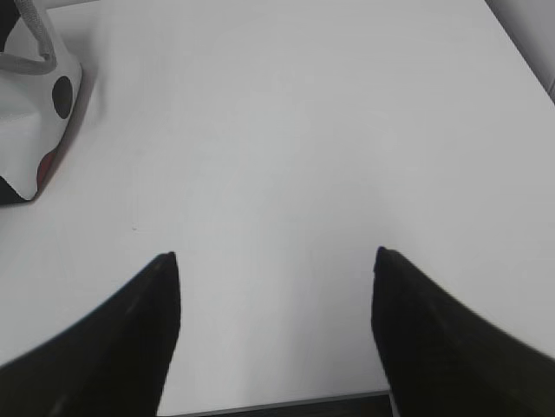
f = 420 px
**Question:** How much should the hand move up or down, in its own frame, to line up with the bag at (39,71)? [millimetres] Just the number. Count up as positive.
**Answer:** +9

**Question:** does the gripper need to shift right to line up with the bag at (39,71)
(yes/no)
**Answer:** No

**Question:** What lateral offset separates the grey strap handle at (10,62) from the gripper's fingertips? [millimetres] Just the number. Count right as positive.
**Answer:** -230

**Question:** How far does the hand have to reach forward to get level with the grey strap handle at (10,62)? [millimetres] Just the number.
**Answer:** 303

